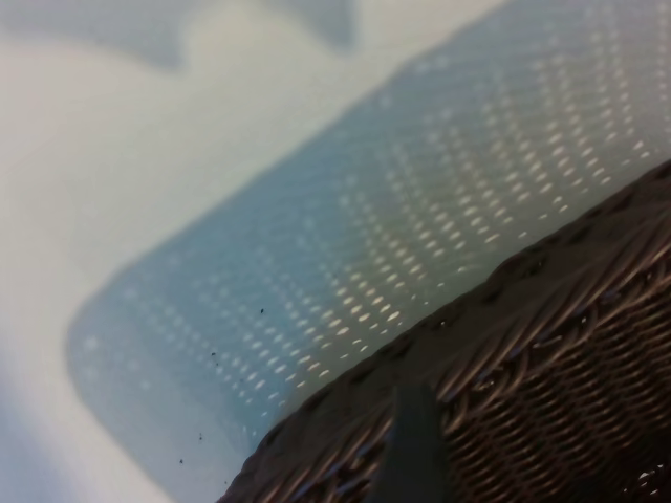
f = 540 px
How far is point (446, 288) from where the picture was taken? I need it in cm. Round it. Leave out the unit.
22
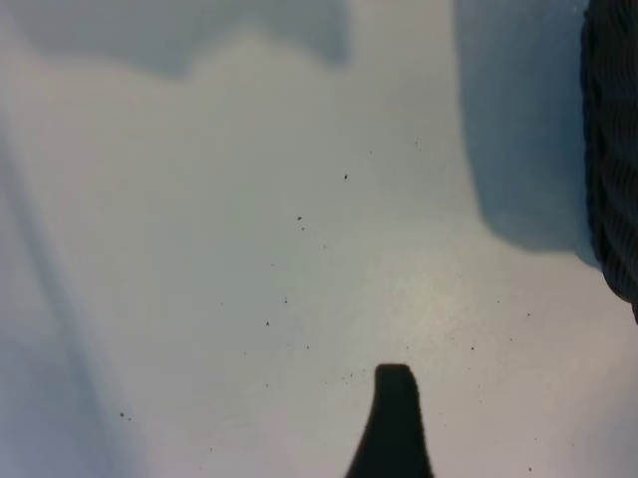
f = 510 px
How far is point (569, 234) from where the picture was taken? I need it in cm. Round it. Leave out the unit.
23
